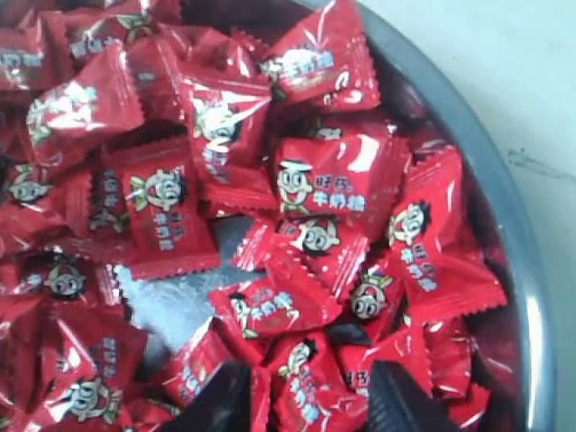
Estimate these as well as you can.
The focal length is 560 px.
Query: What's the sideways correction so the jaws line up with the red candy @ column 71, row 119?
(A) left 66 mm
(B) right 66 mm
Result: A
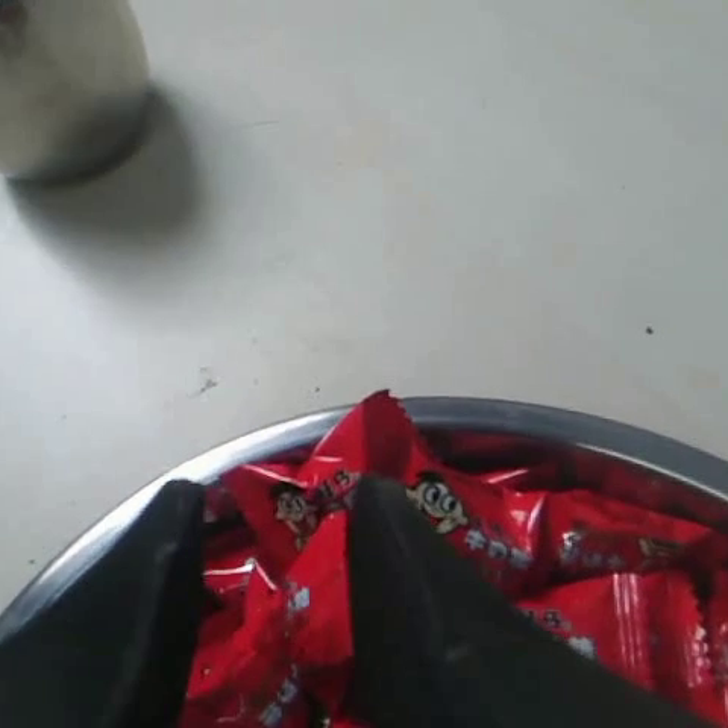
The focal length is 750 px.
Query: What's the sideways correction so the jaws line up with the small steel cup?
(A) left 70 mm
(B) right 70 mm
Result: A
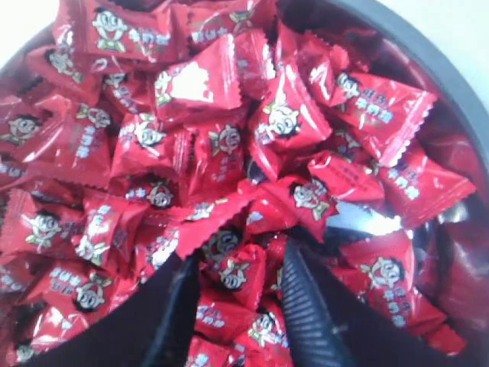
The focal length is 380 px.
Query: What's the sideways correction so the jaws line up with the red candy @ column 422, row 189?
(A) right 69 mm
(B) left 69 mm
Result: A
